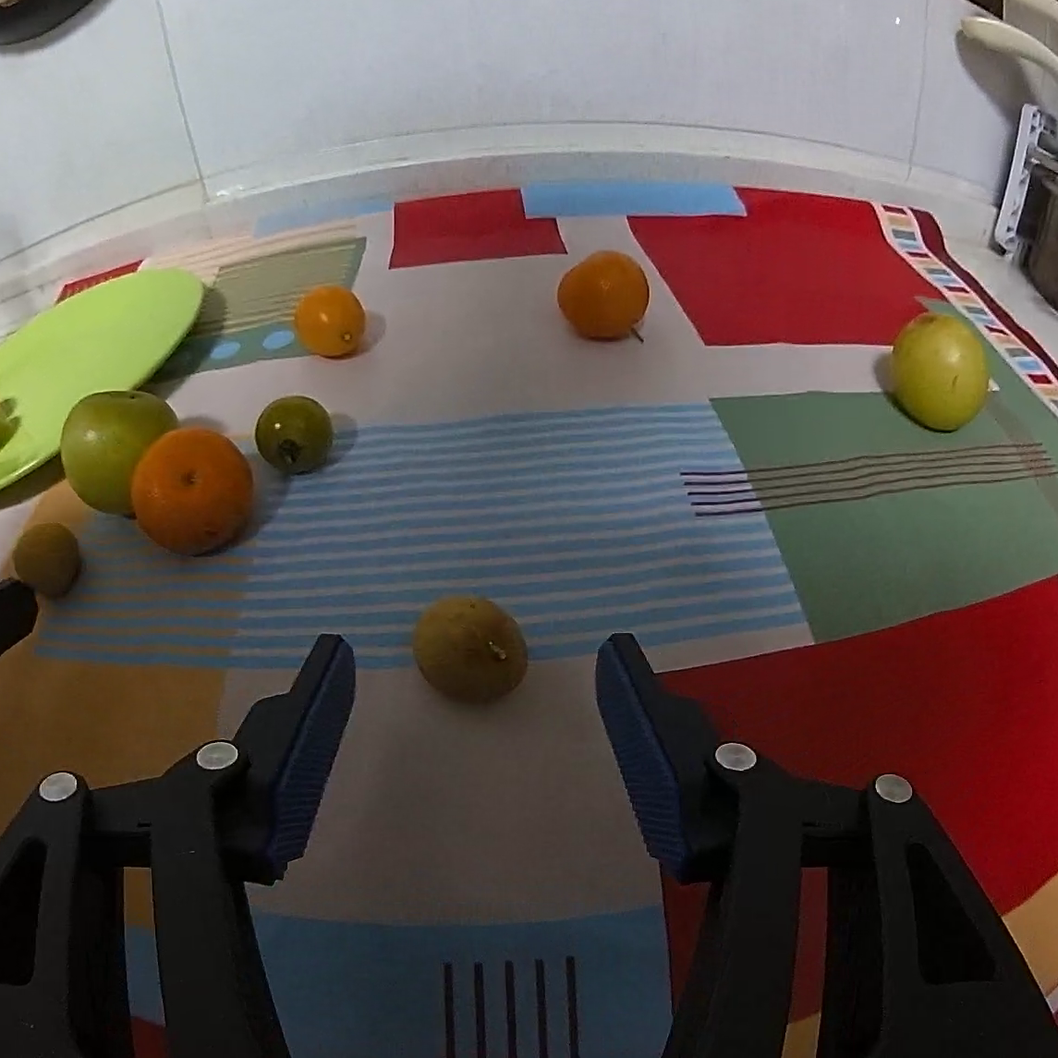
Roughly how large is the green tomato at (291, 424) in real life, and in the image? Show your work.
Actual size ≈ 2.9 cm
Endpoints: (284, 396), (304, 474)
Size in the image = √((304 - 284)² + (474 - 396)²) = 81 px
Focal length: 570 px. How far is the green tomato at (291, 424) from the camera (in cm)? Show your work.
Depth = focal length × actual size / size in the image = 570 × 2.9 / 81 = 20.4 cm
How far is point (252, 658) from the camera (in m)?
0.152
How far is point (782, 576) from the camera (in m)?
0.154
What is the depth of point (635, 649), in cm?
10.0
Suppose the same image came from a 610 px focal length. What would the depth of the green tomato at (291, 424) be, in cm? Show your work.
Depth = focal length × actual size / size in the image = 610 × 2.9 / 81 = 21.8 cm
